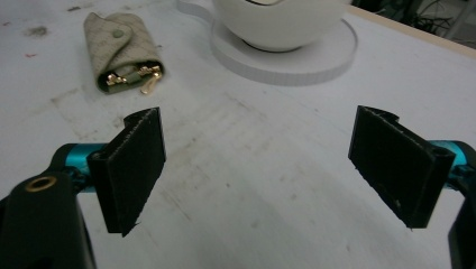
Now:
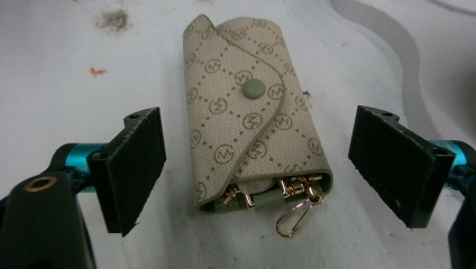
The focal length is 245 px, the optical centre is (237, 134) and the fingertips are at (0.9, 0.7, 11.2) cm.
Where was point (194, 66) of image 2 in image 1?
[89, 34]
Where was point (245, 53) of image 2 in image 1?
[114, 22]
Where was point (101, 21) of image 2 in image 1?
[28, 33]
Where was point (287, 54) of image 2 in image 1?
[144, 26]
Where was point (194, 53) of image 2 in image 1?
[89, 29]
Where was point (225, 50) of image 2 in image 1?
[104, 23]
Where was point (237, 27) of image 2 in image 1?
[113, 16]
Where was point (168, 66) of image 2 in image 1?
[78, 48]
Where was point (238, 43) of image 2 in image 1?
[112, 20]
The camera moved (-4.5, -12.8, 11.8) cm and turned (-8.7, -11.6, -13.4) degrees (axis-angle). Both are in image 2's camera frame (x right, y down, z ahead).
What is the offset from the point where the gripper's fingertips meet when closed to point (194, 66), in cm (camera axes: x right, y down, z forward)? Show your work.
Match in image 1: (89, 34)
Lens distortion: small
Without the rotation = (89, 34) rotated by (8.7, 11.6, 13.4) degrees = (171, -28)
Shift in y = -28 - 66 = -94 px
Pixels from centre = -28 - 134 = -162 px
Depth = (focal length * move down - pixels from centre * move ahead) / shift = (245 * (-12.8) - (-162) * 11.8) / (-94) = (-3136 - (-1911.6)) / (-94) = -1224.4 / (-94) = 13.0 cm
Right of the camera = (x - centre x) * depth / focal length = (194 - 237) * 13.0 / 245 = -2.3 cm
Down from the camera = (y - centre y) * depth / focal length = (66 - 134) * 13.0 / 245 = -3.6 cm
Offset = (right, down, depth) - fingertips = (-2.3, -3.6, 13.0) - (0.9, 0.7, 11.2) = (-3.2, -4.3, 1.8) cm
Would the fingertips close on that exact spot? no
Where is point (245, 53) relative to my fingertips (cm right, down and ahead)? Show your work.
Match in image 1: (114, 22)
Lens distortion: small
Without the rotation = (114, 22) rotated by (8.7, 11.6, 13.4) degrees = (196, -38)
Shift in y = -38 - 53 = -91 px
Pixels from centre = -38 - 134 = -172 px
Depth = (focal length * move down - pixels from centre * move ahead) / shift = (245 * (-12.8) - (-172) * 11.8) / (-91) = (-3136 - (-2029.6)) / (-91) = -1106.4 / (-91) = 12.2 cm
Right of the camera = (x - centre x) * depth / focal length = (245 - 237) * 12.2 / 245 = 0.4 cm
Down from the camera = (y - centre y) * depth / focal length = (53 - 134) * 12.2 / 245 = -4.0 cm
Offset = (right, down, depth) - fingertips = (0.4, -4.0, 12.2) - (0.9, 0.7, 11.2) = (-0.5, -4.7, 1.0) cm
Would the fingertips close on that exact spot? no
